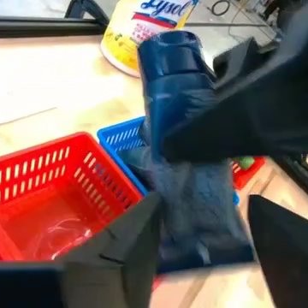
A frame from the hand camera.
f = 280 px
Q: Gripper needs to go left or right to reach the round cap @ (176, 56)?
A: left
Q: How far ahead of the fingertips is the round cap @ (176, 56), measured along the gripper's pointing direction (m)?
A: roughly 0.031 metres
